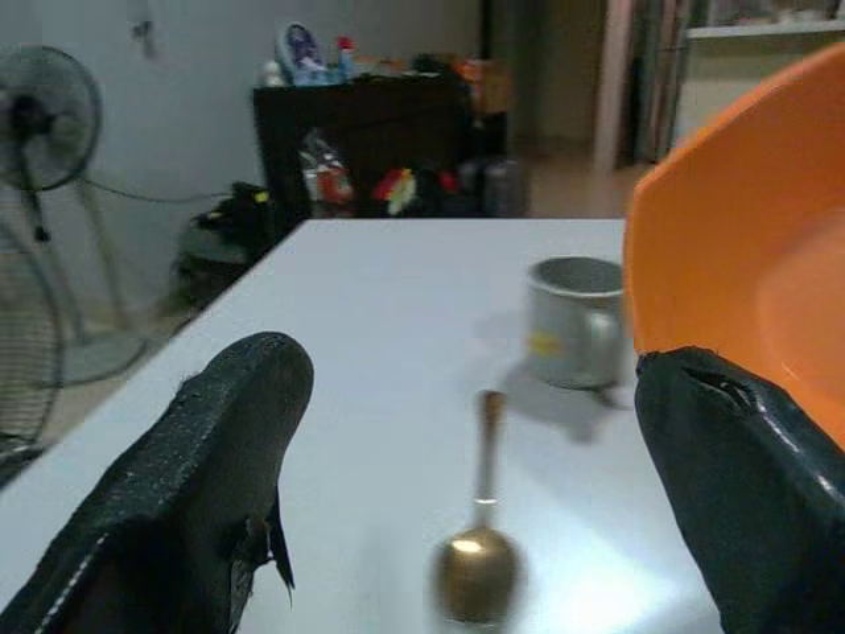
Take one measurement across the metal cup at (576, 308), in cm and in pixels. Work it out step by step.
Real span ~ 10.2 cm
Opposite edges: (576, 256), (576, 388)
Apparent span = 388 - 256 = 132 px
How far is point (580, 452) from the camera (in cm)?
34.6
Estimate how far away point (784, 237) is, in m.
0.237
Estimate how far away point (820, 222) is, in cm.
23.2
